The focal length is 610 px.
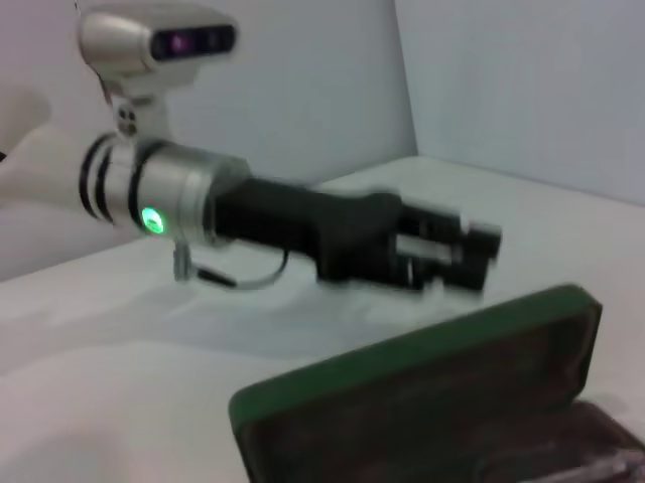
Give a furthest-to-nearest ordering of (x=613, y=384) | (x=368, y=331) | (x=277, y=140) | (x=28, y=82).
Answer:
(x=277, y=140)
(x=28, y=82)
(x=368, y=331)
(x=613, y=384)

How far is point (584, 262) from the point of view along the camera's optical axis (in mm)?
472

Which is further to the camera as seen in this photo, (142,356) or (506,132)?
(506,132)

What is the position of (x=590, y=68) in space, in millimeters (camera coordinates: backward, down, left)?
(-550, -156, -233)

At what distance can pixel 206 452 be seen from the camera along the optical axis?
1.103ft

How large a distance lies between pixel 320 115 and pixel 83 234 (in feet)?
1.07

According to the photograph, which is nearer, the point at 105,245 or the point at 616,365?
the point at 616,365

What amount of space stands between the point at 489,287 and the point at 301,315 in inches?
5.67

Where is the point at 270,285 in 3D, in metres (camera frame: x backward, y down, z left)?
(-0.539, 0.037, 0.052)

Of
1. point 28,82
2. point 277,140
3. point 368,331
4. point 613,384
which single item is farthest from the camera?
point 277,140

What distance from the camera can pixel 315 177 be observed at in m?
0.81

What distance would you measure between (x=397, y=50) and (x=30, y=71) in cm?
43.7

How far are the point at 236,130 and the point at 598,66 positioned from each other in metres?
0.41

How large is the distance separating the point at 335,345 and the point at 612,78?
13.41 inches

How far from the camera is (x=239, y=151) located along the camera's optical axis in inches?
29.96

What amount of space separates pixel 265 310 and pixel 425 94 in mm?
421

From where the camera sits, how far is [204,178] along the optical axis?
1.080 ft

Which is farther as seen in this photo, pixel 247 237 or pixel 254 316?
pixel 254 316

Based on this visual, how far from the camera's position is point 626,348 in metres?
0.36

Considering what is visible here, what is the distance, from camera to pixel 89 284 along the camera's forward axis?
0.63 metres

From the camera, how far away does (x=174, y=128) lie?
721 millimetres

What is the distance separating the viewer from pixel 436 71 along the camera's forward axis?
74.7 cm

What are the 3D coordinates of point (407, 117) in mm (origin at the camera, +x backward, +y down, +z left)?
(-840, -174, -108)
